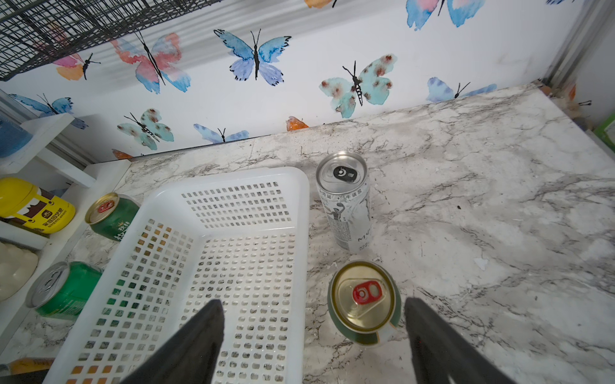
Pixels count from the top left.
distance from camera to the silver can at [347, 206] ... 22.0 cm
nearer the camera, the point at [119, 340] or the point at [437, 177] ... the point at [119, 340]
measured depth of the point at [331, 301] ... 18.6 cm
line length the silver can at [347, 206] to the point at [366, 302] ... 8.3 cm
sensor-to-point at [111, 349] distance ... 24.7 cm
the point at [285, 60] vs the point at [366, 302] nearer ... the point at [366, 302]
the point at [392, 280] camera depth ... 18.9 cm
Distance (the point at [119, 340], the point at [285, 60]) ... 47.1 cm
